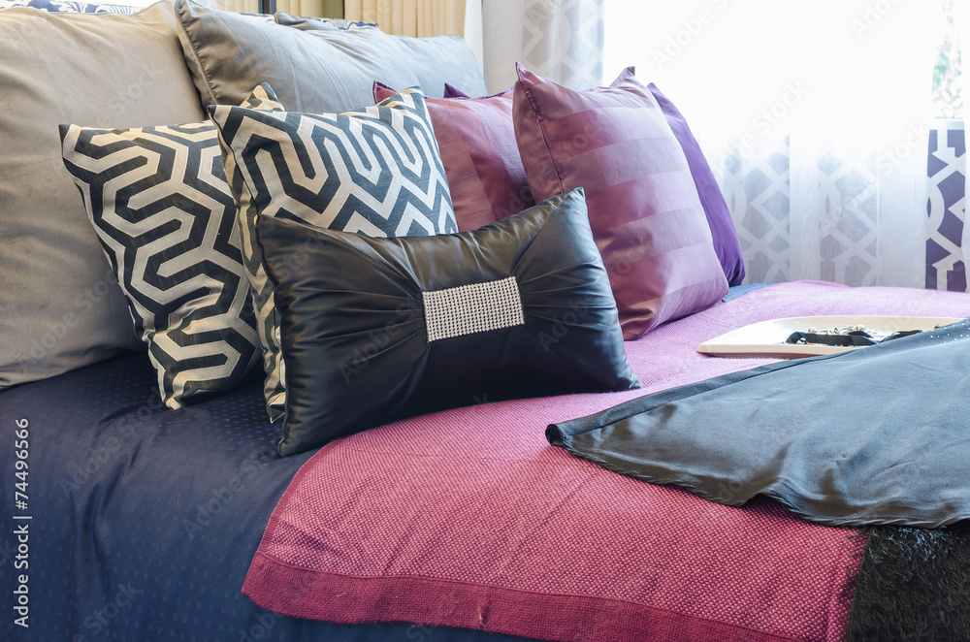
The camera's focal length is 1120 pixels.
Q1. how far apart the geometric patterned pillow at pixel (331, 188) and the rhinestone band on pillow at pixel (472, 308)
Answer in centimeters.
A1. 25.9 cm.

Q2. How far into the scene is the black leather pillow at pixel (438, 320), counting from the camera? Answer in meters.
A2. 1.453 m.

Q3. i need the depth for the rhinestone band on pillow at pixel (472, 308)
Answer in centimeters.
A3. 147.5 cm.

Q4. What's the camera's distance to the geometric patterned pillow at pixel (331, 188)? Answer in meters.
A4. 1.527 m.

